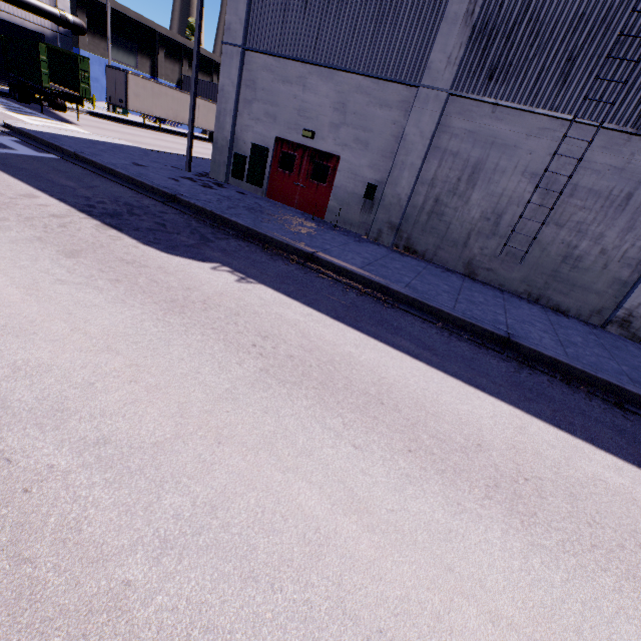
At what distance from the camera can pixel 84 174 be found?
10.2 metres

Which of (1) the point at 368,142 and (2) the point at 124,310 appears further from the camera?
(1) the point at 368,142

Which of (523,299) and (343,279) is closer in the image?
(343,279)

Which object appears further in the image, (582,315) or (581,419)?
(582,315)

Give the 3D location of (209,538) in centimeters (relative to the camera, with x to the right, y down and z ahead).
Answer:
(-81, 160, 235)

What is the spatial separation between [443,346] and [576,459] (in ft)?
8.58

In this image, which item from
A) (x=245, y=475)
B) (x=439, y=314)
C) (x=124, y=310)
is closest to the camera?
(x=245, y=475)

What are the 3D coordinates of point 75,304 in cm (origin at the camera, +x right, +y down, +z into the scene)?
(-328, -21, 430)

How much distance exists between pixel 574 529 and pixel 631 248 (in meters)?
9.45

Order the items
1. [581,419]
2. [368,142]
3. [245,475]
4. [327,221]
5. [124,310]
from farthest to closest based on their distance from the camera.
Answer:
1. [327,221]
2. [368,142]
3. [581,419]
4. [124,310]
5. [245,475]

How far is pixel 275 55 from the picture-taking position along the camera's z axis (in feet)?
38.0

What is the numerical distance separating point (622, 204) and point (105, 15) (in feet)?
176

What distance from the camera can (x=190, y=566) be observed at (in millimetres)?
2172

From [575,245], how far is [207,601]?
11994 millimetres

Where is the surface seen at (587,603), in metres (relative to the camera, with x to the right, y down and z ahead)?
(2.23, 2.36, 2.68)

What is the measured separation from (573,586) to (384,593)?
5.92 feet

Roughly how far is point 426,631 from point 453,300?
702 centimetres

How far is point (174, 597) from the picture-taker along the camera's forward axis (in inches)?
79.3

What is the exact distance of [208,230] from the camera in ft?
28.3

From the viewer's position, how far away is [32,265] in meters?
4.84

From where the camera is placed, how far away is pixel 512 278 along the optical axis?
10.6 metres

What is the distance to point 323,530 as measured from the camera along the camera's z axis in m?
2.61

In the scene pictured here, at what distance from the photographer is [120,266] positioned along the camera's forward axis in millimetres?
5555
